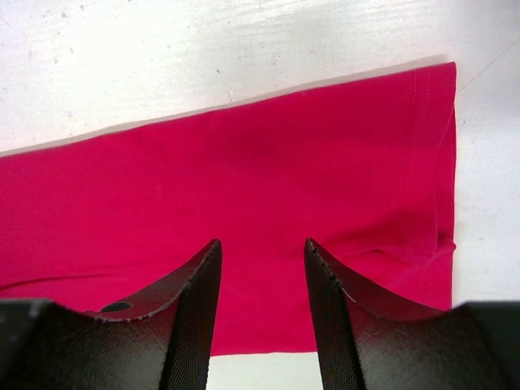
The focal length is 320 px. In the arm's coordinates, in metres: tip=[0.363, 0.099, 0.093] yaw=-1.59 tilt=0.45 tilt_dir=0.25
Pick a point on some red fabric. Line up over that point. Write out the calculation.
Red fabric: at (345, 166)
Spot straight below the gripper: (279, 175)
Gap right in the image ≈ 0.044 m
Gap up in the image ≈ 0.008 m
Image right, in the arm's axes = (cos(yaw), sin(yaw)) = (cos(-1.59), sin(-1.59)) = (-0.019, -1.000)
Image up, in the arm's axes = (-sin(yaw), cos(yaw)) = (1.000, -0.019)
Move = gap right × image right + gap up × image up = 0.044 × (-0.019, -1.000) + 0.008 × (1.000, -0.019) = (0.007, -0.044) m
Goal = tip + move = (0.363, 0.099) + (0.007, -0.044) = (0.370, 0.055) m
Distance to move = √(0.007² + (-0.044)²) = 0.045 m
Lined up to begin with (within 0.02 m)? 0.045 ≥ 0.02, so no
